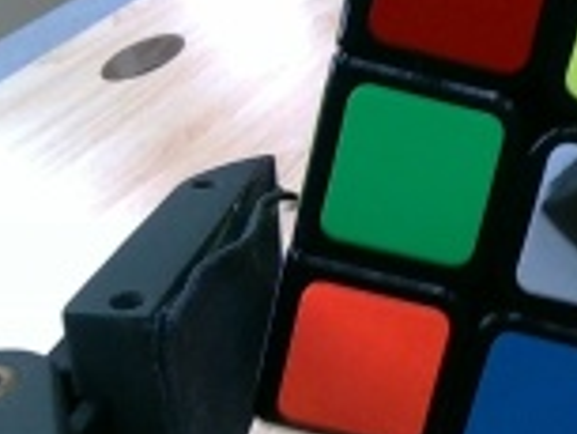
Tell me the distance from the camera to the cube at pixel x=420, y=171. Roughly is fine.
approximately 80 millimetres
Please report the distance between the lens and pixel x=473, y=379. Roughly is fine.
approximately 83 millimetres
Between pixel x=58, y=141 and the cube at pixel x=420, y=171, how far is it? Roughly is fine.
approximately 380 millimetres
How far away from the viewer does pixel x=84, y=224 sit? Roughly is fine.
approximately 365 millimetres
